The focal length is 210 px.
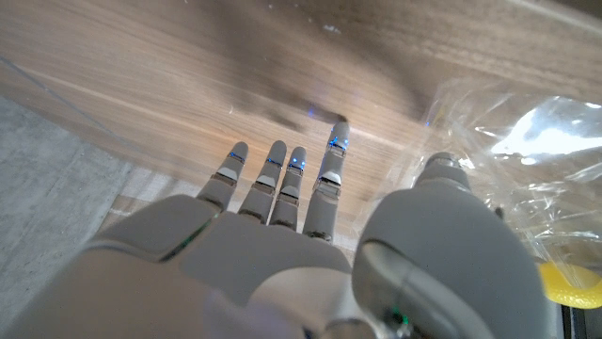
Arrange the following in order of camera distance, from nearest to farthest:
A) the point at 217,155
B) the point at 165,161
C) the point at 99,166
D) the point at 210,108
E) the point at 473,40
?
the point at 473,40 → the point at 210,108 → the point at 217,155 → the point at 165,161 → the point at 99,166

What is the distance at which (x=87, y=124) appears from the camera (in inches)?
16.65

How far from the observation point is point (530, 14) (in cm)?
8.0

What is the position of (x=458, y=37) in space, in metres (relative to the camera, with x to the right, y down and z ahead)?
(0.069, -0.058, 0.093)

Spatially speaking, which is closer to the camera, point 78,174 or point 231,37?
point 231,37

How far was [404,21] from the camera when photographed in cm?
9.4

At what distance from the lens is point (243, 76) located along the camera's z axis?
0.523ft

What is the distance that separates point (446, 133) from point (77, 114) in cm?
57.1

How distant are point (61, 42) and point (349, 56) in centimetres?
25.9

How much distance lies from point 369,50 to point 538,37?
0.067m

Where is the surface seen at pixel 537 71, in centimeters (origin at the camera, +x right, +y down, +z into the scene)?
(10.8, -4.5, 9.7)

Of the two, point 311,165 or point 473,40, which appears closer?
point 473,40

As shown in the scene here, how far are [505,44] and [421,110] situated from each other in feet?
0.163

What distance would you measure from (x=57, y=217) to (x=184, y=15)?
0.806 metres

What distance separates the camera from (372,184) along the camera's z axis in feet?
0.892

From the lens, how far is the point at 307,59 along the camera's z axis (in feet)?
0.420

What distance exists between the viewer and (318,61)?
127mm

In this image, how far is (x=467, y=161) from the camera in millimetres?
156

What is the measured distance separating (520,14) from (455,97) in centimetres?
4.4

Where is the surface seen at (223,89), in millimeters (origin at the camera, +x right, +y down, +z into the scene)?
(-71, -70, 181)

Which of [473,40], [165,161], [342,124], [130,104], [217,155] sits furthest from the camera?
[165,161]

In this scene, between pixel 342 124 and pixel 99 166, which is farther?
pixel 99 166

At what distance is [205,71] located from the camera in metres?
0.166
